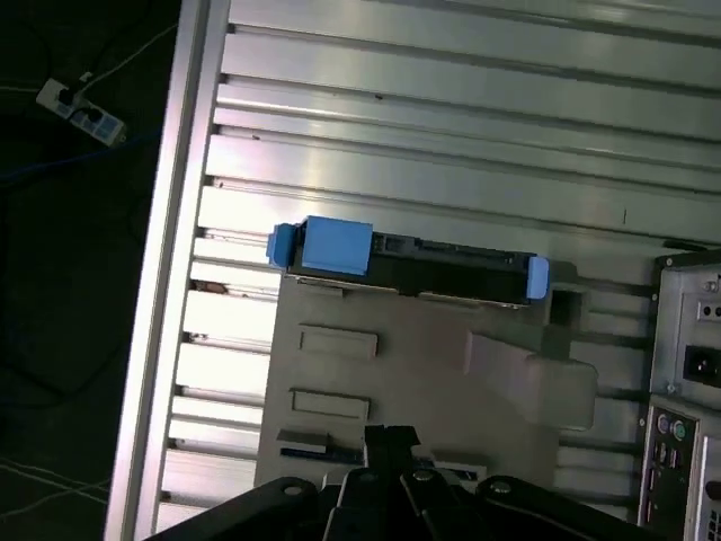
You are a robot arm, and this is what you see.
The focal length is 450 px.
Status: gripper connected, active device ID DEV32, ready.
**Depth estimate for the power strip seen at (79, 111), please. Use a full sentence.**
The power strip seen at (79, 111) appears at a camera distance of 44.4 inches.

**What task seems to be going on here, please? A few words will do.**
Handling or disassembling computer parts

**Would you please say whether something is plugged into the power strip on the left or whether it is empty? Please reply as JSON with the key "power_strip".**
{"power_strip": "plugged in"}

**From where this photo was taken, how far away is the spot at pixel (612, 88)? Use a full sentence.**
The camera's distance to the spot at pixel (612, 88) comes out to 13.4 inches.

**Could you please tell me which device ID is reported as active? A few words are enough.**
DEV32

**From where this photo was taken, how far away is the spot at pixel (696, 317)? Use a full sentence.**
The camera's distance to the spot at pixel (696, 317) comes out to 12.3 inches.

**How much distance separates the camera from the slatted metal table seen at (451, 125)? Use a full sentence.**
From the lens, the slatted metal table seen at (451, 125) is about 13.4 inches away.

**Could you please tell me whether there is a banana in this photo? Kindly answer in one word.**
No

